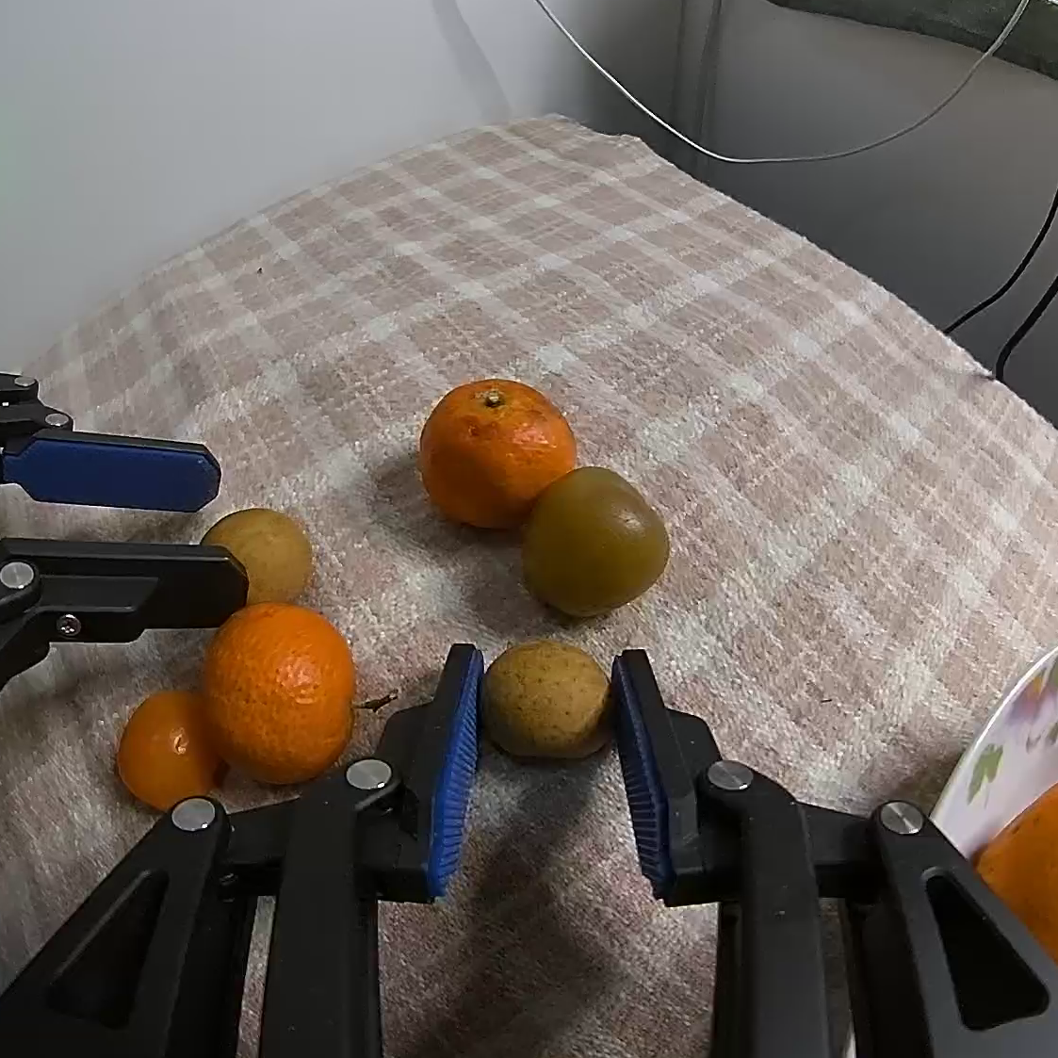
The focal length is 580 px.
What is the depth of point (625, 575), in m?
0.122
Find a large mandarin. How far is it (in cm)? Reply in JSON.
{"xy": [496, 452], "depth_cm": 13.2}
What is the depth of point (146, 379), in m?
0.185
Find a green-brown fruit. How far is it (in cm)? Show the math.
Pixel: (594, 542)
Edges: (532, 594), (644, 498)
Size in the image = √((644 − 532)² + (594 − 498)²) = 148 px
Physical size ≈ 3.3 cm
Distance from the camera = focal length × physical size / size in the image = 580 × 3.3 / 148 = 12.9 cm
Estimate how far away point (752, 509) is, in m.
0.155
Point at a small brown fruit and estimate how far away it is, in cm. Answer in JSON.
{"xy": [548, 702], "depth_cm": 10.5}
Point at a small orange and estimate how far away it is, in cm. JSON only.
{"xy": [167, 749], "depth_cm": 9.8}
